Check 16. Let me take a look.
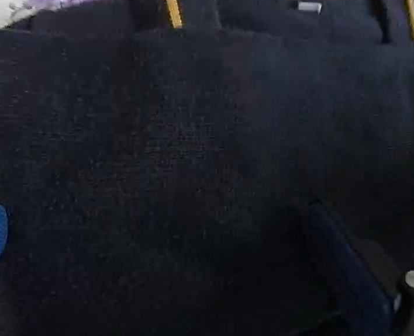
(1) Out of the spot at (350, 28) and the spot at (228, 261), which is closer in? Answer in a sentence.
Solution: The spot at (228, 261) is in front.
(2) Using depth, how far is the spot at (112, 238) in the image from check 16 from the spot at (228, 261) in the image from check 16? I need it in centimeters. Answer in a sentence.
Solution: The distance is about 3.7cm.
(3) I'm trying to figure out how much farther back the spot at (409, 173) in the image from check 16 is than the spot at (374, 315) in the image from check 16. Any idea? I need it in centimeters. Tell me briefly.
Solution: Close to 6.2cm.
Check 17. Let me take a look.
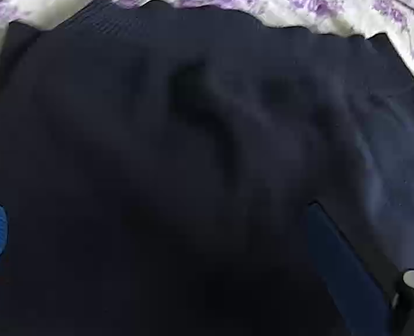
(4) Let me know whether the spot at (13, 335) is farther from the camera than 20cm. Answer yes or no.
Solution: no
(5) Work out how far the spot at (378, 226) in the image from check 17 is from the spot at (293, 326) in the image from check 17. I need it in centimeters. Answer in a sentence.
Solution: The distance is about 8.5cm.
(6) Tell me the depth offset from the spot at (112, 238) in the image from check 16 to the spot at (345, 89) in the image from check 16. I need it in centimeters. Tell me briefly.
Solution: About 3.7cm.
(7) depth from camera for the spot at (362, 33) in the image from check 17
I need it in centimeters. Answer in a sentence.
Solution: It's roughly 29.8cm from the lens.
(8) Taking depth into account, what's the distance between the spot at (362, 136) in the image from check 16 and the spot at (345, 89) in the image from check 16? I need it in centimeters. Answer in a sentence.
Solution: They're about 2.3cm apart.
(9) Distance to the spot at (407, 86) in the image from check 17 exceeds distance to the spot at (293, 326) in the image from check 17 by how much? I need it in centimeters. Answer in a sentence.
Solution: It's 10.7cm deeper.
